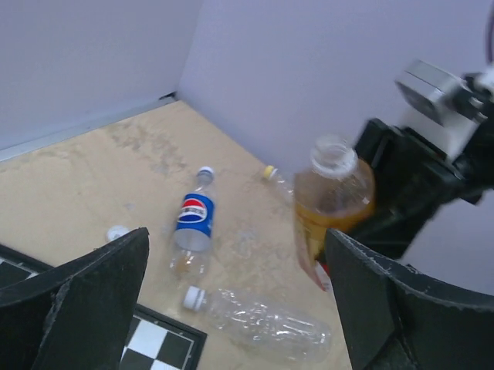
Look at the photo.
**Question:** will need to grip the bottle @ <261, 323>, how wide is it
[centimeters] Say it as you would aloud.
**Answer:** eight centimetres

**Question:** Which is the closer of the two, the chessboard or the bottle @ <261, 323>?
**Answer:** the chessboard

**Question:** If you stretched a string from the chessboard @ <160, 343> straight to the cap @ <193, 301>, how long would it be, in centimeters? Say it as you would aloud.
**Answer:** seven centimetres

